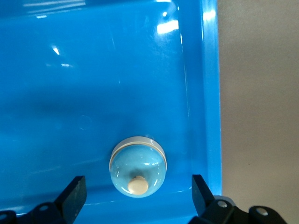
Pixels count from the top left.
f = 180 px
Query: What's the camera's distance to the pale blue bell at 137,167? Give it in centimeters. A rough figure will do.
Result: 17
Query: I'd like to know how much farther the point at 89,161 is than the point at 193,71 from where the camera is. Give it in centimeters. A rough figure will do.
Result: 4
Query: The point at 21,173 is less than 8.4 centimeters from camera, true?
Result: No.
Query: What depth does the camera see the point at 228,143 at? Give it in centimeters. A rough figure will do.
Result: 21
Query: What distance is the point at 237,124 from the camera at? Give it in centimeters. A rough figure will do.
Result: 21
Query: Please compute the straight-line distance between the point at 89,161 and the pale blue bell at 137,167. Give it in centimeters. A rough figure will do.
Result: 7
